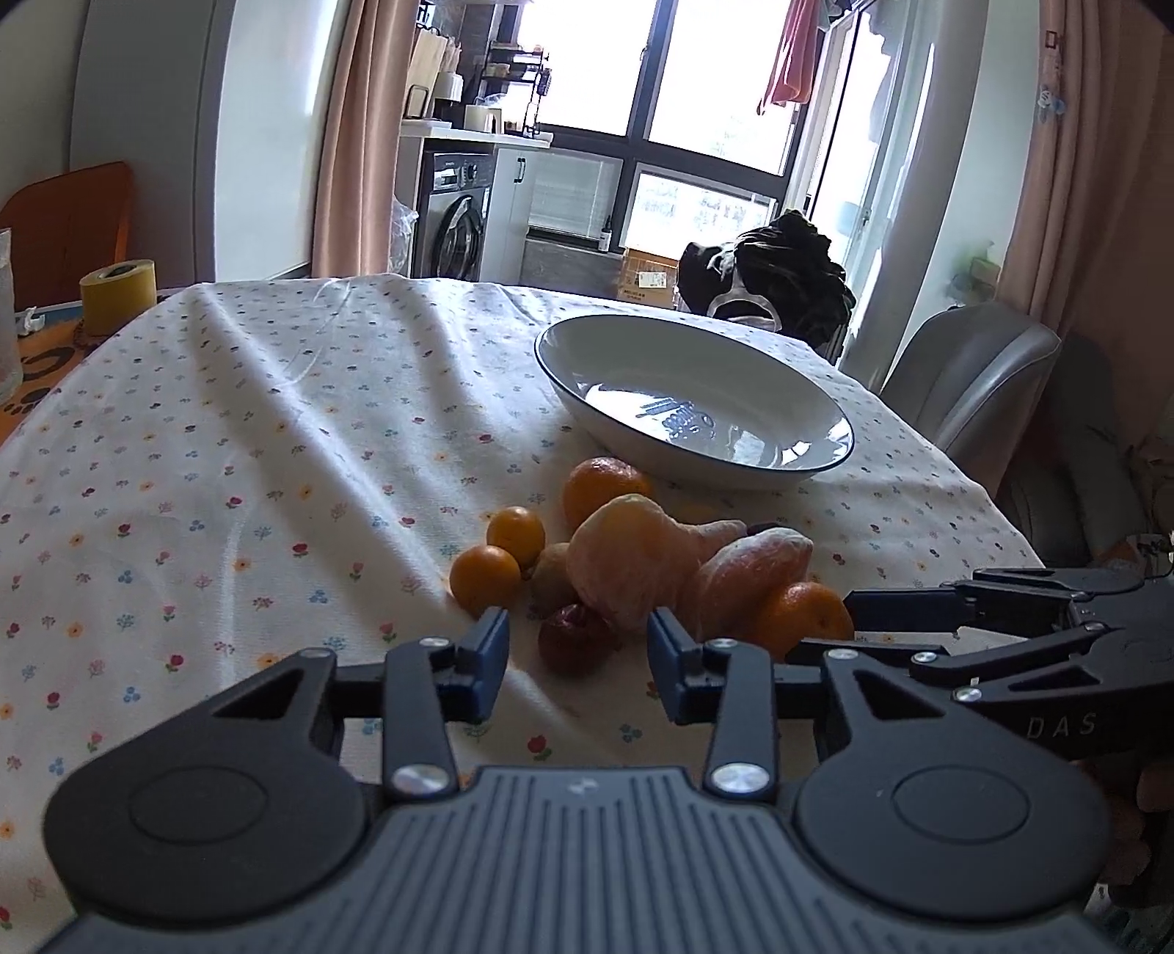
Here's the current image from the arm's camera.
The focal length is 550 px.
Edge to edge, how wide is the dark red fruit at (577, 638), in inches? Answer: 1.0 inches
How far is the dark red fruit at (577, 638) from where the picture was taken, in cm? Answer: 17.6 centimetres
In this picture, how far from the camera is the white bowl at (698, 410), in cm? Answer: 36.3 centimetres
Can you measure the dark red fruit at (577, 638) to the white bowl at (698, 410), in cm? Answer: 22.9 centimetres
